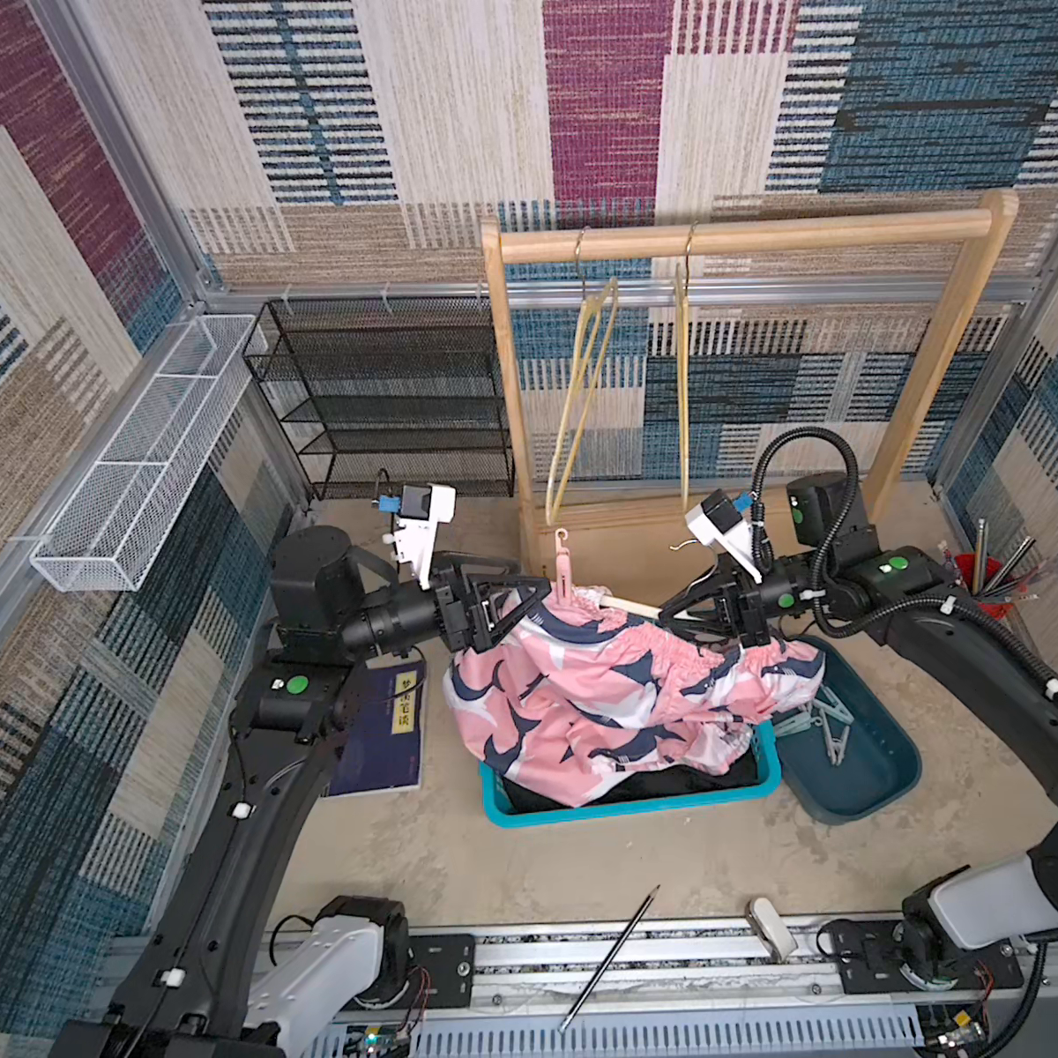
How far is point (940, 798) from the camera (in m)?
0.871
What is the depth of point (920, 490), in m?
1.230
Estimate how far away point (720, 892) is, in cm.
80.5
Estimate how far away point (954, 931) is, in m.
0.634
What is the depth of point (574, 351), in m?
0.707
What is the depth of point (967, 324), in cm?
76.1
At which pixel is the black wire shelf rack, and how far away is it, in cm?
(378, 398), 111.6 cm
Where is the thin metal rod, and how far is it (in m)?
(642, 912), 0.789 m
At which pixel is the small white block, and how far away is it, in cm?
(766, 926), 75.3 cm
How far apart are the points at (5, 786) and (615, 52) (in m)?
0.980
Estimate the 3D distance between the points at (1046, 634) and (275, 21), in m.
1.262
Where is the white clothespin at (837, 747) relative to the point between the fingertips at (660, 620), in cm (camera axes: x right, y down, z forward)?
25.6, 19.2, 20.2
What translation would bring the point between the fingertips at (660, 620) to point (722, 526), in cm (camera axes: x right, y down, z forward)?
5.4, -9.5, -5.6
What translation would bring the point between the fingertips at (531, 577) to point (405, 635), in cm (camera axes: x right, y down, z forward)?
-10.3, 4.7, -6.6
